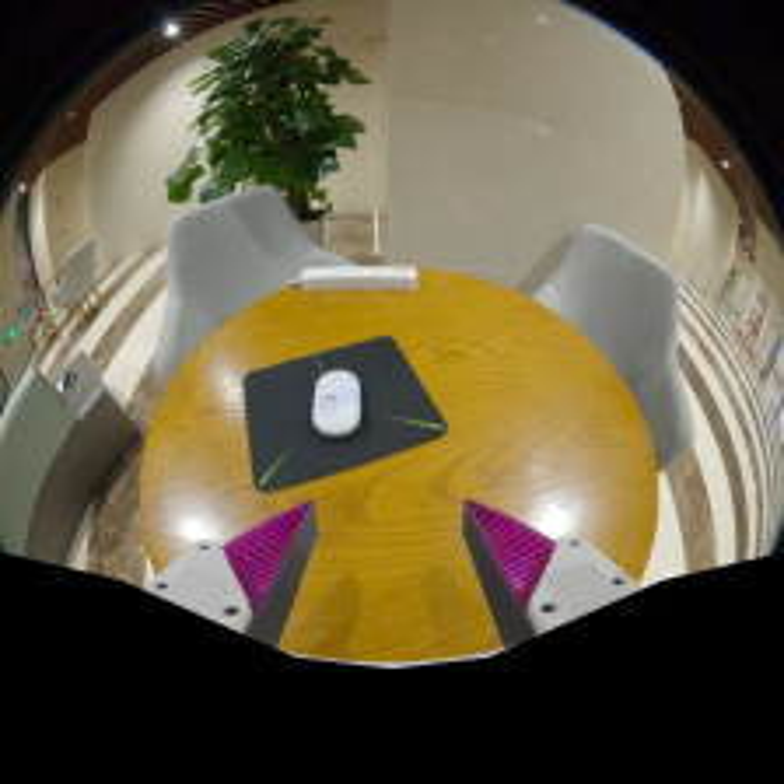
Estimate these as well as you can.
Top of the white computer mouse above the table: 1.2 in
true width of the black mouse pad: 9.6 in
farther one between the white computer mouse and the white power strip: the white power strip
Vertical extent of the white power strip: 1.2 in
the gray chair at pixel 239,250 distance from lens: 37.5 in
